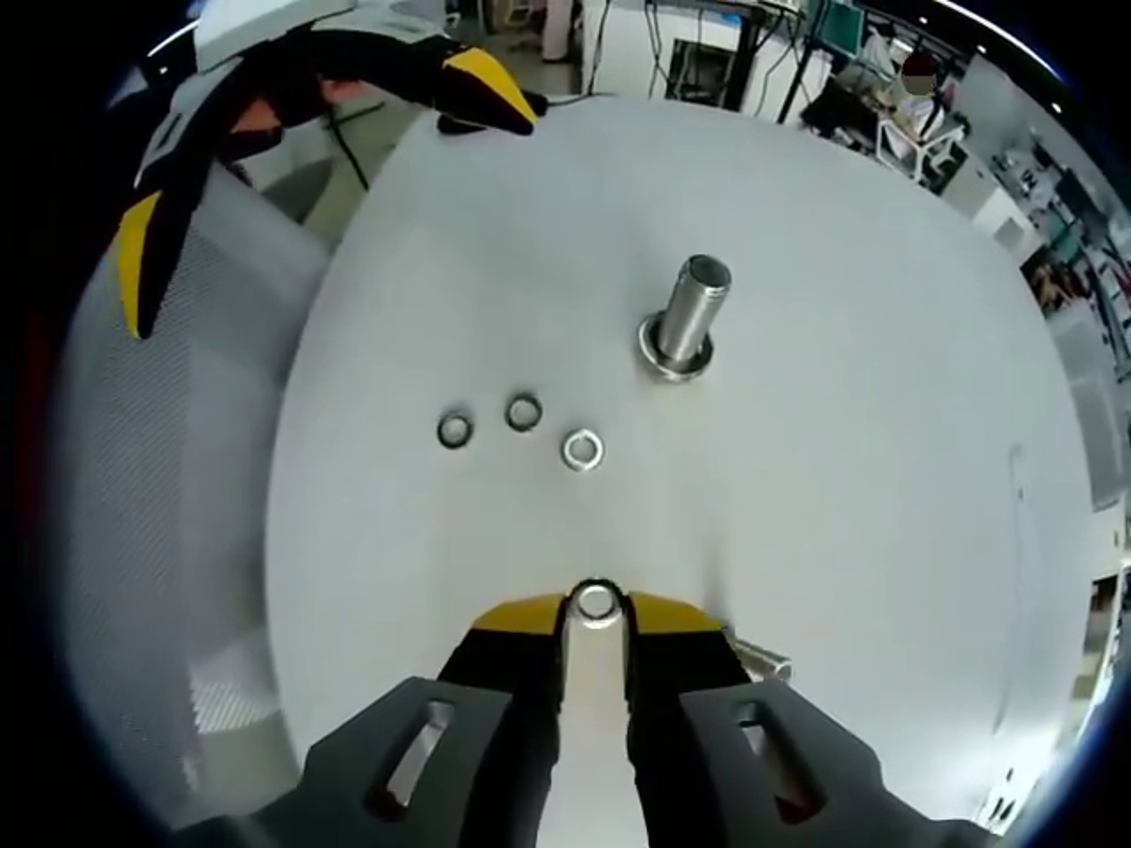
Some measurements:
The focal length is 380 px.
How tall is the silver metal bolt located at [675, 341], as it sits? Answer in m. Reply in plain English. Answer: Its top is 0.066m up.
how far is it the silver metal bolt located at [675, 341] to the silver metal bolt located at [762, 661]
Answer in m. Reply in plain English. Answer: Roughly 0.129m.
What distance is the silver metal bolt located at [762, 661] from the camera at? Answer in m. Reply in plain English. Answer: 0.096m or so.
